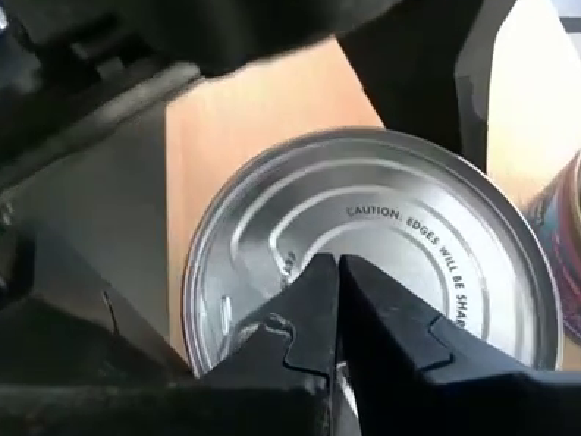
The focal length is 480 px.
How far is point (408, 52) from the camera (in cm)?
10.3
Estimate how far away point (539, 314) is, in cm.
11.3
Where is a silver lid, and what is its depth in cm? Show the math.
Position in the image: (361, 193)
Edges: (192, 252), (538, 247)
Apparent size = √((538 - 192)² + (252 - 247)²) = 346 px
Real size ≈ 8.5 cm
Distance from the camera = focal length · real size / apparent size = 480 · 8.5 / 346 = 11.8 cm
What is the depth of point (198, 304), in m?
0.113
